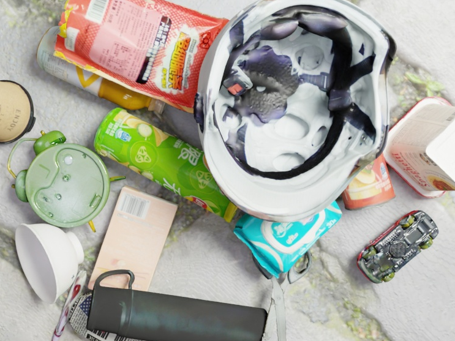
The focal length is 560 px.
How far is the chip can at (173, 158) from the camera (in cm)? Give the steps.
Edge pixels: (95, 133), (236, 208)
Physical size across the view ~ 21.5 cm
Size in pixels = sqrt((236 - 95)**2 + (208 - 133)**2) = 160 px
Distance = focal length * physical size / size in pixels = 560 * 21.5 / 160 = 75.2 cm
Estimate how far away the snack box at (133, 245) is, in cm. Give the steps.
Edge pixels: (150, 194), (118, 287)
Physical size across the view ~ 14.2 cm
Size in pixels = sqrt((150 - 118)**2 + (287 - 194)**2) = 98 px
Distance = focal length * physical size / size in pixels = 560 * 14.2 / 98 = 81.1 cm
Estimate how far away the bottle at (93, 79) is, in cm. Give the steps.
Edge pixels: (46, 30), (161, 112)
Physical size across the view ~ 19.5 cm
Size in pixels = sqrt((161 - 46)**2 + (112 - 30)**2) = 141 px
Distance = focal length * physical size / size in pixels = 560 * 19.5 / 141 = 77.4 cm
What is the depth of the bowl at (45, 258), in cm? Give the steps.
Edge pixels: (48, 224), (48, 304)
Physical size across the view ~ 11.2 cm
Size in pixels = 304 - 224 = 80 px
Distance = focal length * physical size / size in pixels = 560 * 11.2 / 80 = 78.4 cm
